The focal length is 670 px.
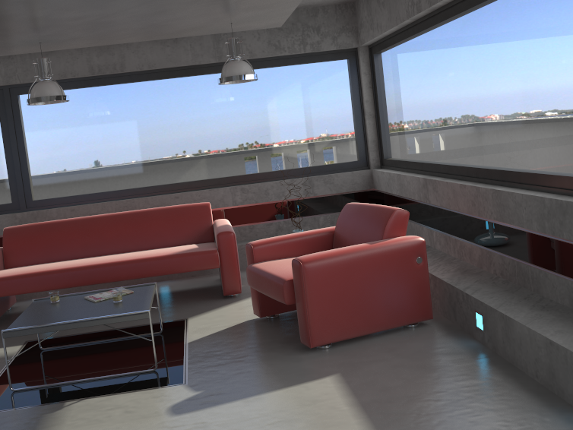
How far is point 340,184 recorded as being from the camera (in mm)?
8277

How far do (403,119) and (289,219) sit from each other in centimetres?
184

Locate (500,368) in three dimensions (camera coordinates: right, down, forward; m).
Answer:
(1.29, 0.92, 4.17)

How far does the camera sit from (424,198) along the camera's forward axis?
6546 mm

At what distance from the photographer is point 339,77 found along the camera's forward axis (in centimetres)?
828

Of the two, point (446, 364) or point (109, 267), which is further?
point (109, 267)

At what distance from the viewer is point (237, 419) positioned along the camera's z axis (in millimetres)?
3805

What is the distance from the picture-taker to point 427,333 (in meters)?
4.94

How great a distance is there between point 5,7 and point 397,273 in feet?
11.0

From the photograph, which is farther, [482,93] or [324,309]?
[482,93]

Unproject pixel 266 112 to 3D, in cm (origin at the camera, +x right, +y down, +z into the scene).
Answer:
(-25, -126, 820)

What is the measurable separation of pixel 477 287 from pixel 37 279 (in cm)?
392

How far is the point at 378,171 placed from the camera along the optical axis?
26.4ft

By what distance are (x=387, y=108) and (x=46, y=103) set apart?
3.86m

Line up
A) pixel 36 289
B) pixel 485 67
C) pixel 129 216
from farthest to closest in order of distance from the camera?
1. pixel 129 216
2. pixel 36 289
3. pixel 485 67

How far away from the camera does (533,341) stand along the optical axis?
3904mm

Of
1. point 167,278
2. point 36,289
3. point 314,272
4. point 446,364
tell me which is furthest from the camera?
point 167,278

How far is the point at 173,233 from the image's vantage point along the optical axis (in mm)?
7177

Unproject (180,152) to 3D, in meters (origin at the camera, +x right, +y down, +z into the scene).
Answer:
(-1.29, -0.76, 8.11)

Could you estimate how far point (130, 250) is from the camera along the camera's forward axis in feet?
23.3

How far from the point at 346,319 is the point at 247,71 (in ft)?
8.77

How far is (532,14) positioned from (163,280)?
4.94 meters

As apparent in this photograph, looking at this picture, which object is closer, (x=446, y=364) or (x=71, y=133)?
(x=446, y=364)
